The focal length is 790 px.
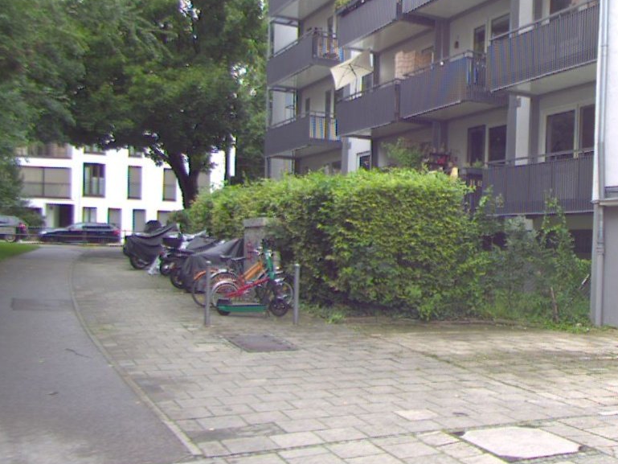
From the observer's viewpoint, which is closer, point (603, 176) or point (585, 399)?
point (585, 399)

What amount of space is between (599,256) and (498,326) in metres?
2.65

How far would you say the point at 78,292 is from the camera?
16.3 meters

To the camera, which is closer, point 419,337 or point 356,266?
point 419,337

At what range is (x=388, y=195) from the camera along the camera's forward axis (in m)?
12.8

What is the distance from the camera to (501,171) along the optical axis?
17.2m

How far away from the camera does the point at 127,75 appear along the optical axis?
35.9 meters

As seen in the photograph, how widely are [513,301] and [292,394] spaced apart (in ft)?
25.0

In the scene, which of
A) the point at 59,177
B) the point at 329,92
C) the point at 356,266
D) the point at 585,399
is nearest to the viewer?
the point at 585,399

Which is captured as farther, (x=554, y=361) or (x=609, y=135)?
(x=609, y=135)

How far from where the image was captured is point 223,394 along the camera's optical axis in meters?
7.35

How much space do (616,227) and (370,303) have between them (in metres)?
4.44

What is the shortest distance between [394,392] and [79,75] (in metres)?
33.2

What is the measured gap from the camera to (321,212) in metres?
14.1

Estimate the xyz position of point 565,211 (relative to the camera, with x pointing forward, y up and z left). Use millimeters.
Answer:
(17148, 451, -5739)

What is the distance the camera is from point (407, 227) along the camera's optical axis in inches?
508

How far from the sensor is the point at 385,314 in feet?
43.0

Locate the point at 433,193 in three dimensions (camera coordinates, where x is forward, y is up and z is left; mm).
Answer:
(12974, 619, -2061)

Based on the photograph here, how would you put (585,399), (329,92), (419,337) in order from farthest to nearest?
(329,92)
(419,337)
(585,399)

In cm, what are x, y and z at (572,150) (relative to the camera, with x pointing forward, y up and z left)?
(1712, 177, -588)

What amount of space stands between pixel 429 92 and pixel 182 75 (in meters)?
16.9

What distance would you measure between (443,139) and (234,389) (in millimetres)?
16202

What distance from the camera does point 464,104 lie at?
21507 millimetres
